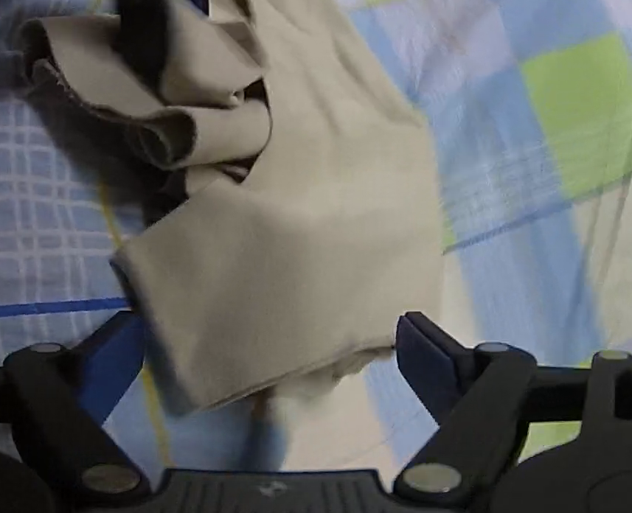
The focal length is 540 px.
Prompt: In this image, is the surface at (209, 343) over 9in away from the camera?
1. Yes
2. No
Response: 2

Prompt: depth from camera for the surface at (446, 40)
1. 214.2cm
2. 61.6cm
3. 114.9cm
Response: 2

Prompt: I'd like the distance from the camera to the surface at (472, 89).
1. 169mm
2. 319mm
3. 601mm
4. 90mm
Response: 3

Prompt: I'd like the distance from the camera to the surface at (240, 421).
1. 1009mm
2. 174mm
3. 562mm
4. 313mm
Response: 2

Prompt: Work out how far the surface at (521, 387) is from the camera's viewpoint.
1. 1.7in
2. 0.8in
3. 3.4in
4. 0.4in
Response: 3

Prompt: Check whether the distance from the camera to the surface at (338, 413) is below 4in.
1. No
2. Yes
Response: 1

